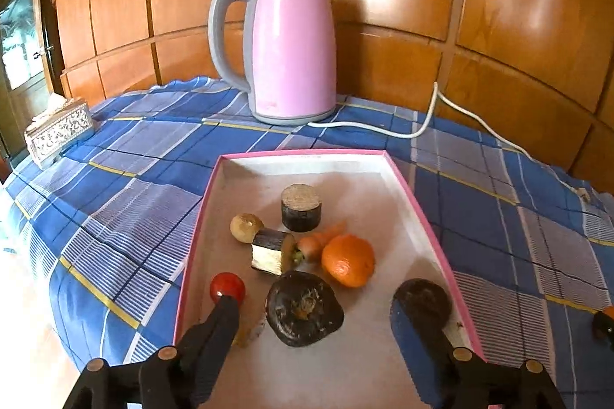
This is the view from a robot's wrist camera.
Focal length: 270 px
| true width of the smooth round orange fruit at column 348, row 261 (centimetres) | 3.7 |
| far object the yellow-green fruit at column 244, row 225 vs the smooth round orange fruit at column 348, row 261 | yellow-green fruit |
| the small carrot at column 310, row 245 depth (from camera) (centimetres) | 20.2 |
